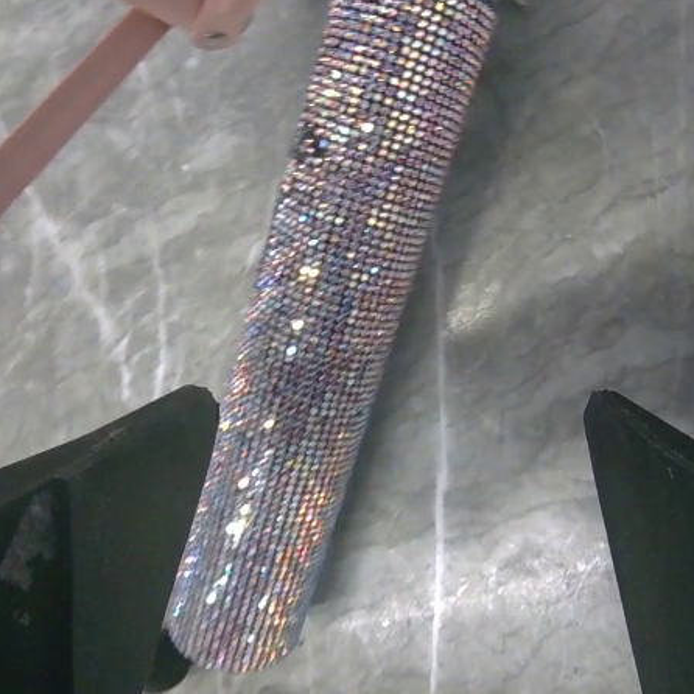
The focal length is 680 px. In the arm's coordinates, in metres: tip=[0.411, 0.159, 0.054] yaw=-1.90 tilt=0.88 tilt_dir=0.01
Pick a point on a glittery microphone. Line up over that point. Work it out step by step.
Glittery microphone: at (411, 13)
Spot straight below the gripper: (461, 375)
Error right in the image ≈ 0.003 m
Error up in the image ≈ 0.084 m
Image right, in the arm's axes = (cos(yaw), sin(yaw)) = (cos(-1.90), sin(-1.90)) = (-0.323, -0.946)
Image up, in the arm's axes = (-sin(yaw), cos(yaw)) = (0.946, -0.323)
Move = error right × image right + error up × image up = 0.003 × (-0.323, -0.946) + 0.084 × (0.946, -0.323) = (0.078, -0.030) m
Goal = tip + move = (0.411, 0.159) + (0.078, -0.030) = (0.489, 0.129) m
Length of the move = √(0.078² + (-0.030)²) = 0.084 m
Already lined up (within 0.02 m)? 0.084 ≥ 0.02, so no
